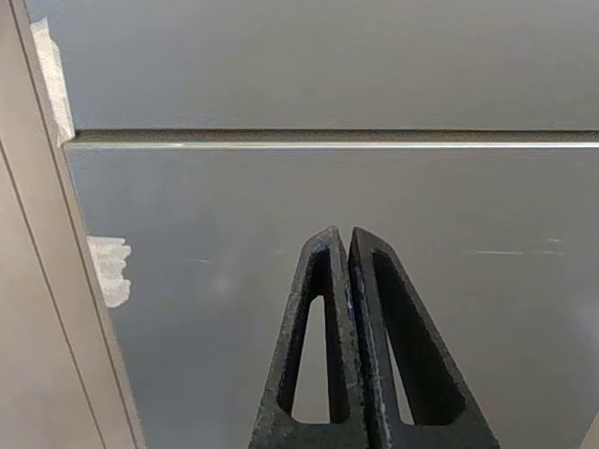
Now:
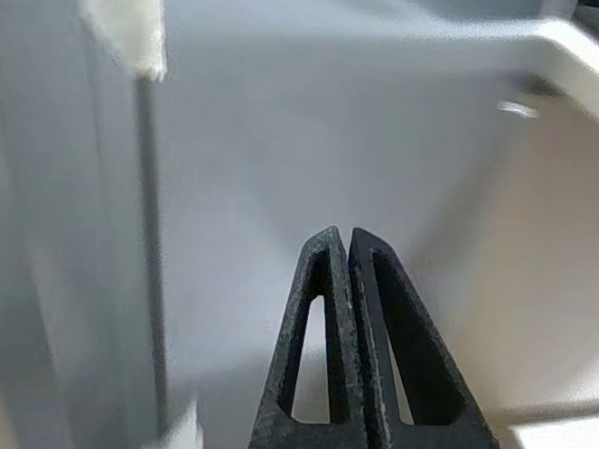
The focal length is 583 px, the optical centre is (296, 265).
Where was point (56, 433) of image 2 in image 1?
out of view
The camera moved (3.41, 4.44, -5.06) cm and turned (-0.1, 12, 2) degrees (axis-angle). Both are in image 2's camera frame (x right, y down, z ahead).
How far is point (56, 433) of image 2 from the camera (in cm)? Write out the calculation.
Match in image 1: out of view, so can't triangulate
Depth by eye ≈ 81.9 cm
